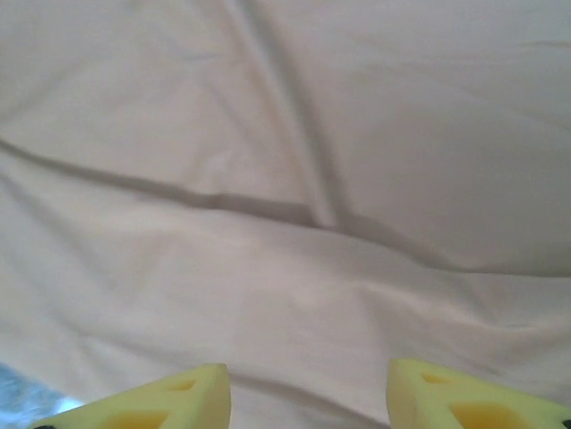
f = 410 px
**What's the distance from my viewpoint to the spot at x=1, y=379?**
about 20.0 cm

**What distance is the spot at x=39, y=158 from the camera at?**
about 21.4 cm

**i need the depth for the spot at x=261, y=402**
about 18.1 cm

